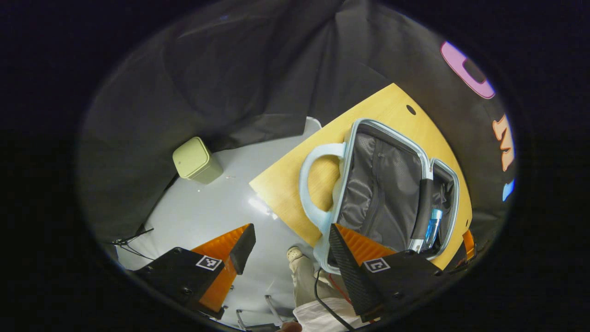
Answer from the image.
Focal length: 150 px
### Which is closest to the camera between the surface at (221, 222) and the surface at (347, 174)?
The surface at (347, 174) is closer to the camera.

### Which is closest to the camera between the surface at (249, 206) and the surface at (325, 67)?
The surface at (325, 67) is closer to the camera.

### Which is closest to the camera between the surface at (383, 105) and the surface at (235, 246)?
The surface at (235, 246) is closer to the camera.

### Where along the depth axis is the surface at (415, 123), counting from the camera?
About 39.1cm from the camera.

